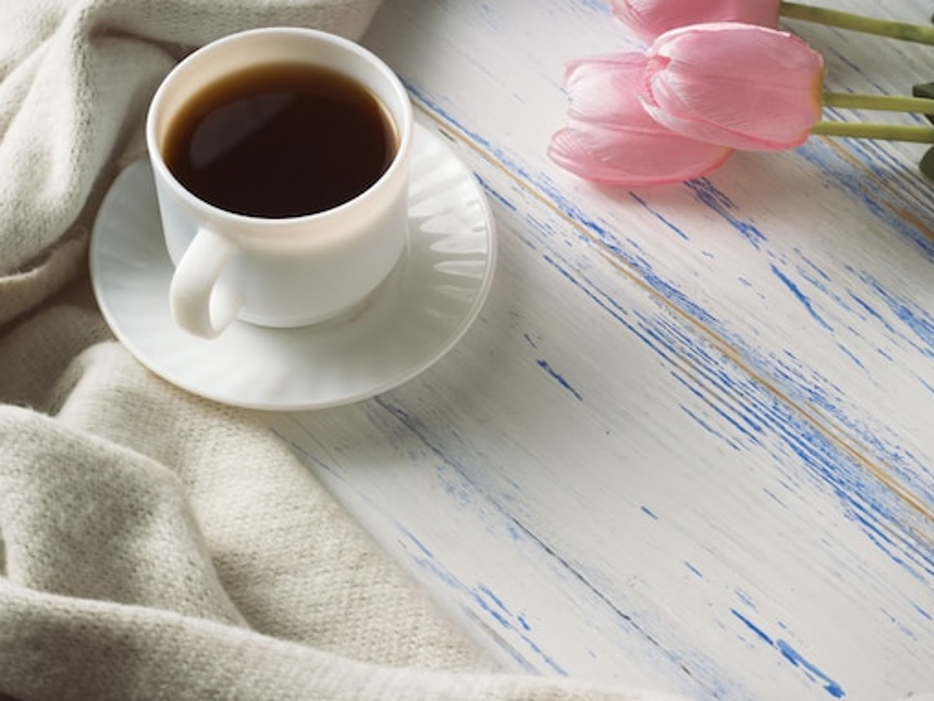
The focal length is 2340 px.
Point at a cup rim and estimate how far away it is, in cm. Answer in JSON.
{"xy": [291, 219], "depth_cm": 74.2}
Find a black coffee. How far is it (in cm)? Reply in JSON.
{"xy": [280, 140], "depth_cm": 78.3}
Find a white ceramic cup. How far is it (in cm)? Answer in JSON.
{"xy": [280, 245], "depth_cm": 74.7}
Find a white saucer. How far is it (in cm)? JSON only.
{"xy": [322, 348], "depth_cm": 78.1}
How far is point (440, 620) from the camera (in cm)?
73.3
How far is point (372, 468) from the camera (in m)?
0.771
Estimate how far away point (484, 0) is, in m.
0.879
